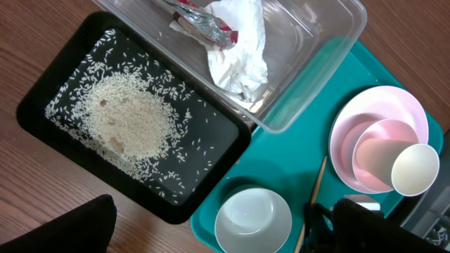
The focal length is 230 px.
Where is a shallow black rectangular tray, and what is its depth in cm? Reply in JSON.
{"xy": [102, 21], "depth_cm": 31.5}
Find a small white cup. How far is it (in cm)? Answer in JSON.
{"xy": [254, 218], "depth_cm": 38.9}
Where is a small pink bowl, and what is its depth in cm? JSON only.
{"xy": [391, 129], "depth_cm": 36.3}
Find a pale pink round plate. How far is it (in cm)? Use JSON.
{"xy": [384, 102], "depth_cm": 38.7}
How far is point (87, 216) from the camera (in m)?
0.076
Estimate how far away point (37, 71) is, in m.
0.313
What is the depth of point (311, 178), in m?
0.399
